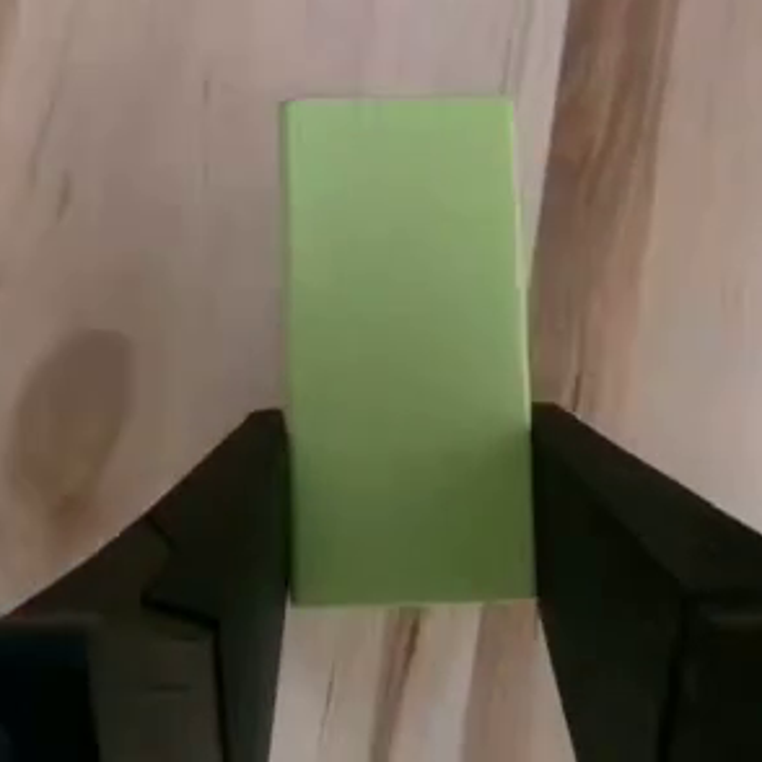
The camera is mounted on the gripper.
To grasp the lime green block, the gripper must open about 1.1 in.
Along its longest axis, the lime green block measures 2.3 in.
